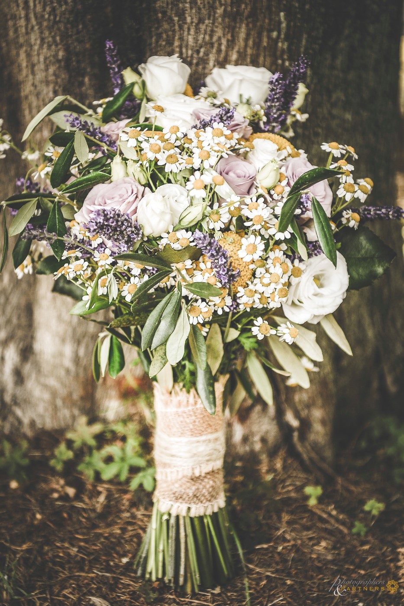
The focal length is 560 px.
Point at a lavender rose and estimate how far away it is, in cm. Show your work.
Location: (112, 198)
Opposite edges: (75, 213), (143, 188)
Size in the image = √((143 - 75)² + (213 - 188)²) = 72 px
Actual size ≈ 5.8 cm
Distance from the camera = focal length × actual size / size in the image = 560 × 5.8 / 72 = 45.1 cm
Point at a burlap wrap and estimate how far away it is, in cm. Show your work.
Location: (189, 452)
Opposite edges: (182, 389), (192, 515)
Size in the image = √((192 - 182)² + (515 - 389)²) = 126 px
Actual size ≈ 12.6 cm
Distance from the camera = focal length × actual size / size in the image = 560 × 12.6 / 126 = 56.0 cm
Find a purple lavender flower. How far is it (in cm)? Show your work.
Location: (119, 80)
Opposite edges: (106, 40), (131, 117)
Size in the image = √((131 - 106)² + (117 - 40)²) = 81 px
Actual size ≈ 7.8 cm
Distance from the camera = focal length × actual size / size in the image = 560 × 7.8 / 81 = 53.9 cm
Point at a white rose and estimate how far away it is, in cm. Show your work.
Location: (317, 290)
Opposite edges: (291, 321), (343, 257)
Size in the image = √((343 - 291)² + (321 - 257)²) = 82 px
Actual size ≈ 7.1 cm
Distance from the camera = focal length × actual size / size in the image = 560 × 7.1 / 82 = 48.5 cm
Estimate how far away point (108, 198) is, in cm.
44.8
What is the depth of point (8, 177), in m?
0.735
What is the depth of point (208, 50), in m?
0.646
